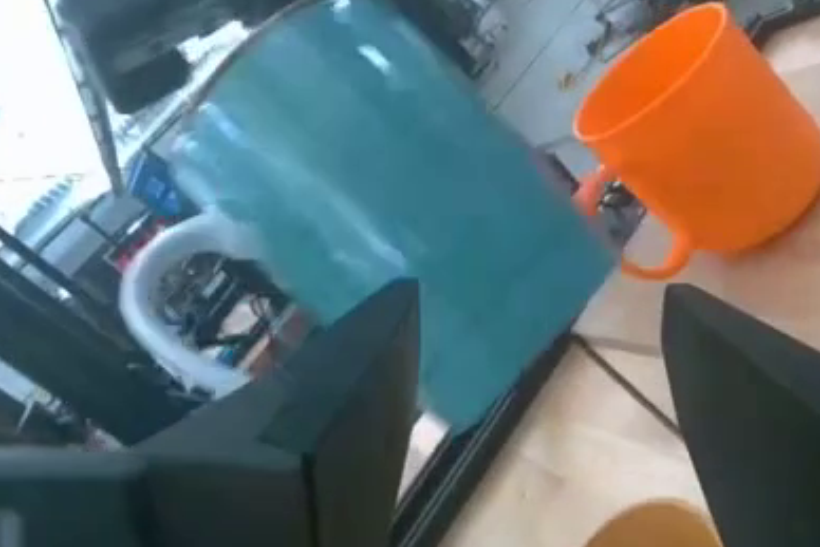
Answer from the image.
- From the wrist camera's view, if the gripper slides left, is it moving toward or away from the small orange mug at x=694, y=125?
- Away from.
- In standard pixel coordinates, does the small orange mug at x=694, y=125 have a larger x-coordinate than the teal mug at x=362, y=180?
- Yes.
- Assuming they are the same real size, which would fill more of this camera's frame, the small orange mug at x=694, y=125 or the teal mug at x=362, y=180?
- The teal mug.
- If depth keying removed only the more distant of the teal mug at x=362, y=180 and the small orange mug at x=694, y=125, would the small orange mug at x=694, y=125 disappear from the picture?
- Yes.
